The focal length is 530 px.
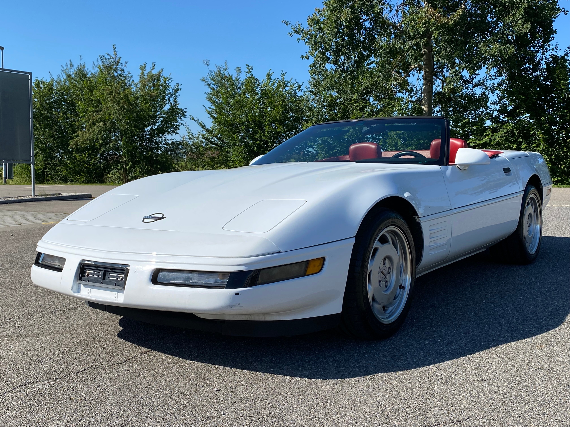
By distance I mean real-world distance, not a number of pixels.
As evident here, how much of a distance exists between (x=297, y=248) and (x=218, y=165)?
91.1 ft

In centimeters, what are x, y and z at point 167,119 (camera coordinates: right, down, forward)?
(-711, -572, 3222)

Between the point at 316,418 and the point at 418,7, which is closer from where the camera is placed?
the point at 316,418

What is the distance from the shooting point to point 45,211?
10727mm

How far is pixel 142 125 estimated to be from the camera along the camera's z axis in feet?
103

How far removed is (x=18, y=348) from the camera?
2.84 m

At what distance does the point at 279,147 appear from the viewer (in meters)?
4.28

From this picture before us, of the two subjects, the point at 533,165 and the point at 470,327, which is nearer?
the point at 470,327

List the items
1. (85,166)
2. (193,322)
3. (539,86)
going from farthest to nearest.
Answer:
(85,166) → (539,86) → (193,322)

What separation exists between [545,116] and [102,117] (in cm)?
2382

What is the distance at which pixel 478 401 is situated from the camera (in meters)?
2.16

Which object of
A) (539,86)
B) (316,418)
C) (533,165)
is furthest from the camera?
(539,86)

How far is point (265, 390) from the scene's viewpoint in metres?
2.30

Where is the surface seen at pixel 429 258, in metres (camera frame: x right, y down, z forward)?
(0.90, 0.28, 3.31)

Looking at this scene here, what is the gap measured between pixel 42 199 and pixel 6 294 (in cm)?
1122

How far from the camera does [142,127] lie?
103 ft

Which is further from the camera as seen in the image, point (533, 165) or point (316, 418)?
point (533, 165)

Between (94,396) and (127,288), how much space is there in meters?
0.47

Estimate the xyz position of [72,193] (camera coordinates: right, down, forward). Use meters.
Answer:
(-6.43, -0.60, 16.06)

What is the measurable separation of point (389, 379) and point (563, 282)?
8.01 feet

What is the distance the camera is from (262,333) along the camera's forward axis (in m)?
2.45

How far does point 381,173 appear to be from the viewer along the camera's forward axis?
9.99 ft

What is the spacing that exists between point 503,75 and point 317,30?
22.6 feet
